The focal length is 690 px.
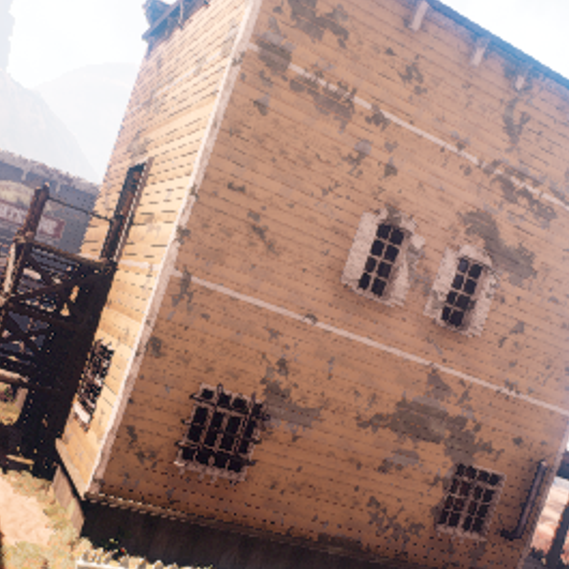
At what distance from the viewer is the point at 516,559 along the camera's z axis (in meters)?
15.6

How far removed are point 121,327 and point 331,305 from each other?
3.94 metres

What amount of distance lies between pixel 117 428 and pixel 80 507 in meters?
1.77

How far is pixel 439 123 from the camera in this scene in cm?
1377

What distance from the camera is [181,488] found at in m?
11.9

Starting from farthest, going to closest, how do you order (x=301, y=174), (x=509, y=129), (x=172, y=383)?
(x=509, y=129) → (x=301, y=174) → (x=172, y=383)

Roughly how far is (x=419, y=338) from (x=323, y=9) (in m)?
6.30

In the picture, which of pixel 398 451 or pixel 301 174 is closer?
pixel 301 174

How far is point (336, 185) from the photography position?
1287 centimetres

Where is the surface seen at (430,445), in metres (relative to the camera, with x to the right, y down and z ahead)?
(2.88, 3.32, 14.31)

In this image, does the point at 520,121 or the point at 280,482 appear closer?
the point at 280,482

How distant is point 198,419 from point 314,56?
969 cm

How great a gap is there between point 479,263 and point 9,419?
12683mm

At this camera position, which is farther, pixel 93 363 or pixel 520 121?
pixel 520 121

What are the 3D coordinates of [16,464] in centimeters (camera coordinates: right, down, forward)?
(-599, 402, 1434)

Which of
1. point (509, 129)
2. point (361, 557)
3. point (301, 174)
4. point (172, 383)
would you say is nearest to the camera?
point (172, 383)

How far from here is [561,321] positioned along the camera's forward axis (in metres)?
15.6

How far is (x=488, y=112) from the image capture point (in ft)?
46.8

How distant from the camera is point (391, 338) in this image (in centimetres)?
1366

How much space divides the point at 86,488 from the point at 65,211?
2380cm

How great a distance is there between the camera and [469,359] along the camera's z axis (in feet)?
47.8

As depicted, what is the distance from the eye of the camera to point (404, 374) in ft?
45.5

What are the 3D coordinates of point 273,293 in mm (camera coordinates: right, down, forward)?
(-258, 188, 12445)
